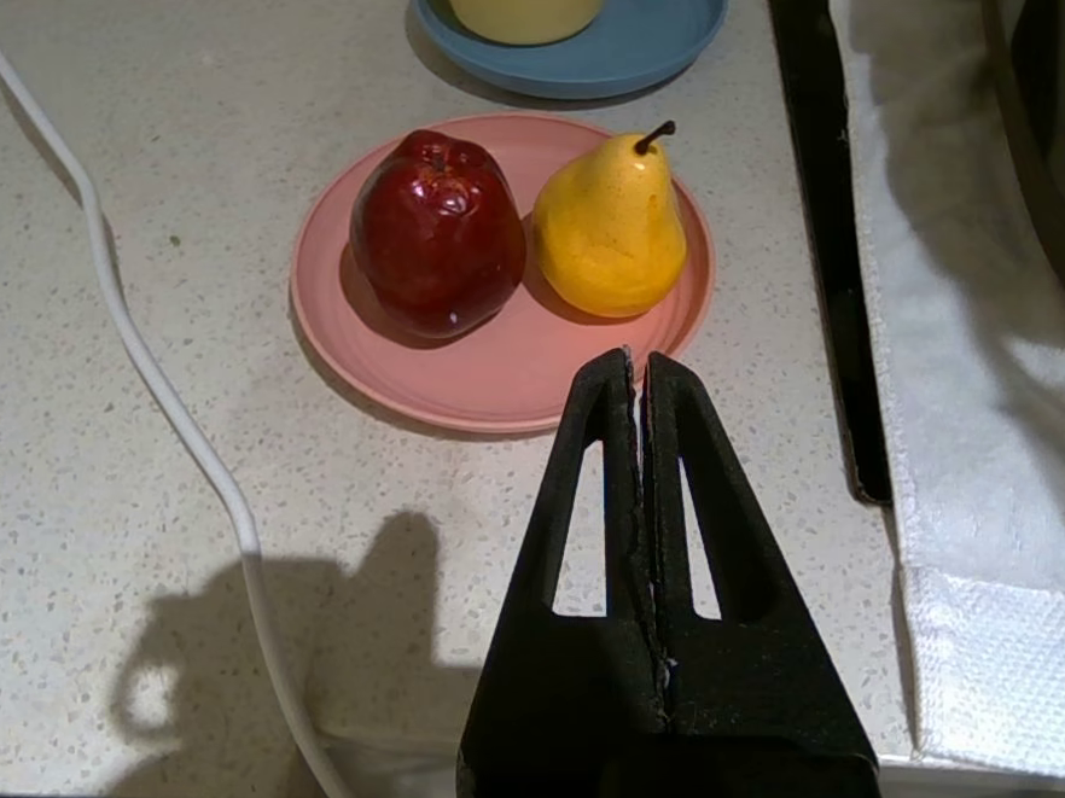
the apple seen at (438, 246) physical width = 7.1 centimeters
